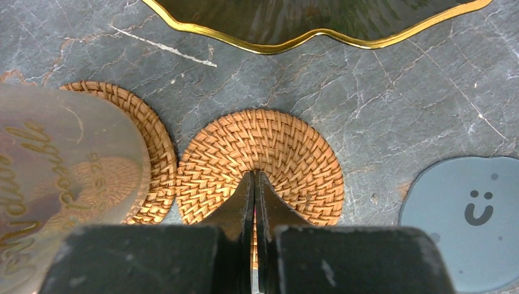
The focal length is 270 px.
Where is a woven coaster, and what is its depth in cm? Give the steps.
Position in the image: (254, 139)
Edges: (179, 166), (340, 167)
Size in the image = √((340 − 179)² + (167 − 166)²) = 161 px
True size ≈ 9.5 cm
Distance from the camera = focal length × true size / size in the image = 270 × 9.5 / 161 = 15.9 cm
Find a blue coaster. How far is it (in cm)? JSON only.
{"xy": [462, 200], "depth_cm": 15.1}
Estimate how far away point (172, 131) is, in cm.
16.2
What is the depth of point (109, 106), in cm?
14.4
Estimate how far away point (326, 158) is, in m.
0.150
